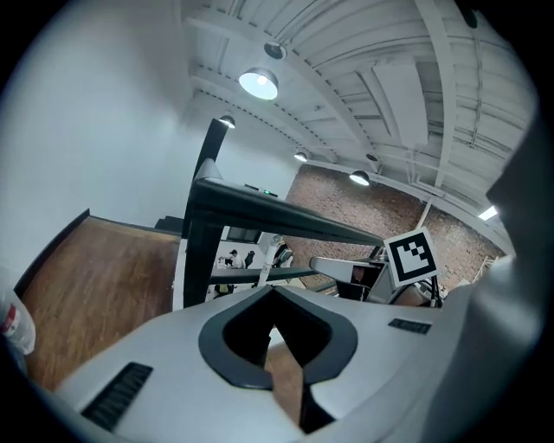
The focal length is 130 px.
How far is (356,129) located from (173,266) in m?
3.964

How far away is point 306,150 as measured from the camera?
6.238m

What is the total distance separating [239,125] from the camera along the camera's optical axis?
4418 mm

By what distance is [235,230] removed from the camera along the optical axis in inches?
272.50

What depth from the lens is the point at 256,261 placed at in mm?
6255

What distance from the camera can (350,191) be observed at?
174.91 inches

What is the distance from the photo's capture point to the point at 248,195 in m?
0.233

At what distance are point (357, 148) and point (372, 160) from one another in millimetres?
1464

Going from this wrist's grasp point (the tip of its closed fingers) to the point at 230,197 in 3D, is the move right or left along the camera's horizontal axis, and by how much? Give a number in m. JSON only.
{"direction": "left", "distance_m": 0.085}

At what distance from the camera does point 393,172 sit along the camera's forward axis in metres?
3.349

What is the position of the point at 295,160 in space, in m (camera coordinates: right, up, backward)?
(1.032, 3.140, -6.450)

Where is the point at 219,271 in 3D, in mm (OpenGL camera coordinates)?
(-152, -138, -324)

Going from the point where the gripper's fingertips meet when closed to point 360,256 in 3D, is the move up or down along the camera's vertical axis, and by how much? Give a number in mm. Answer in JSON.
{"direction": "down", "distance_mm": 1136}

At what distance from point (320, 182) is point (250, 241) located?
199.97 inches

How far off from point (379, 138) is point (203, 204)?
4.078 m

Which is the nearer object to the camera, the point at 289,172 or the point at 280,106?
the point at 280,106

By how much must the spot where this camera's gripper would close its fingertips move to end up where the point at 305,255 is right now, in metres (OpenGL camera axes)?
(1.278, -1.465, -5.292)

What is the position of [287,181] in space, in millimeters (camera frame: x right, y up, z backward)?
(637, 2094, -6807)

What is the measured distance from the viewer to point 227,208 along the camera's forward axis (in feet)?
0.729

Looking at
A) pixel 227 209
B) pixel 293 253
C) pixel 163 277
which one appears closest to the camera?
pixel 227 209

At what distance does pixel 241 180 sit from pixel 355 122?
4.730m

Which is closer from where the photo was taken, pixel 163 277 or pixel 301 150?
pixel 163 277

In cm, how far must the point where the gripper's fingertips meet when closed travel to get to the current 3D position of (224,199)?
16.4

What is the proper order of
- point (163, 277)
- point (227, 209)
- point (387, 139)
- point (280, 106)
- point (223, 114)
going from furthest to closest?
1. point (223, 114)
2. point (280, 106)
3. point (387, 139)
4. point (163, 277)
5. point (227, 209)

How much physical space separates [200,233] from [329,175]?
19.680 ft

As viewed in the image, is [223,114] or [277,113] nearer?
[277,113]

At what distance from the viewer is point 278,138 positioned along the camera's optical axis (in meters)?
5.444
